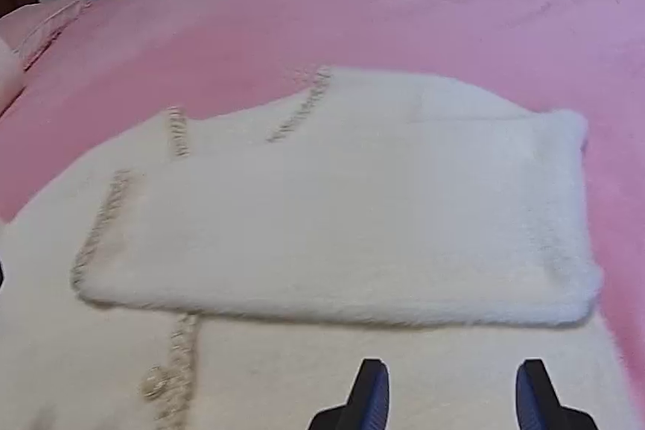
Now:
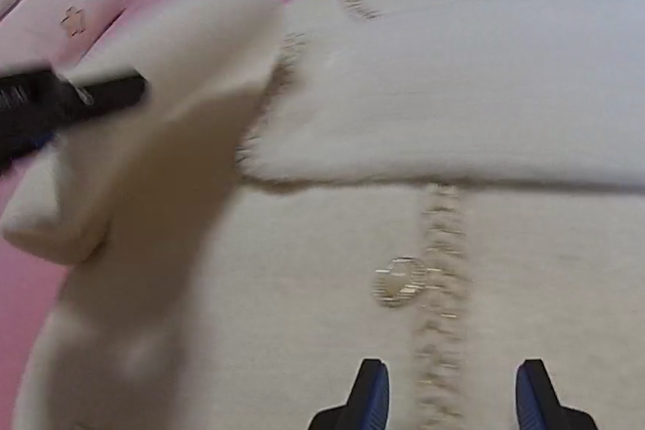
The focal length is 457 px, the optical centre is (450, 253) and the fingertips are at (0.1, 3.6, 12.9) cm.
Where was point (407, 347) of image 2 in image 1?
[151, 427]
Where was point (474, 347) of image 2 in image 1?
out of view
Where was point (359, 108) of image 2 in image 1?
[151, 246]
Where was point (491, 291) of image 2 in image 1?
[204, 394]
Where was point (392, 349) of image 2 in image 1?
[144, 428]
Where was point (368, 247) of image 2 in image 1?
[140, 357]
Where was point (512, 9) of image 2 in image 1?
[279, 153]
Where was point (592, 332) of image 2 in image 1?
[261, 428]
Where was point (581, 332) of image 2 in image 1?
[254, 427]
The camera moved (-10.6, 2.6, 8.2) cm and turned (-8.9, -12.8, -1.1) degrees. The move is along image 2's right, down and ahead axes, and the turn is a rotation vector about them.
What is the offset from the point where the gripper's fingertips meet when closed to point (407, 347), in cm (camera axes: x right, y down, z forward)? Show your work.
Match in image 1: (151, 427)
Lens distortion: too large to triangulate
Depth by eye ≈ 17.7 cm
Right of the camera = (x − centre x) × depth ÷ focal length = (407 − 450) × 17.7 ÷ 457 = -1.7 cm
Down from the camera = (y − centre y) × depth ÷ focal length = (347 − 253) × 17.7 ÷ 457 = 3.6 cm
Offset = (right, down, depth) − fingertips = (-1.7, 3.6, 17.7) − (0.1, 3.6, 12.9) = (-1.8, 0.0, 4.8) cm
Between the fingers? no
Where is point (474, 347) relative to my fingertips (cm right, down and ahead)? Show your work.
Match in image 1: out of view, so can't triangulate
Depth by eye ≈ 17.2 cm
Right of the camera = (x − centre x) × depth ÷ focal length = (474 − 450) × 17.2 ÷ 457 = 0.9 cm
Down from the camera = (y − centre y) × depth ÷ focal length = (347 − 253) × 17.2 ÷ 457 = 3.5 cm
Offset = (right, down, depth) − fingertips = (0.9, 3.5, 17.2) − (0.1, 3.6, 12.9) = (0.8, -0.1, 4.3) cm
Between the fingers? no
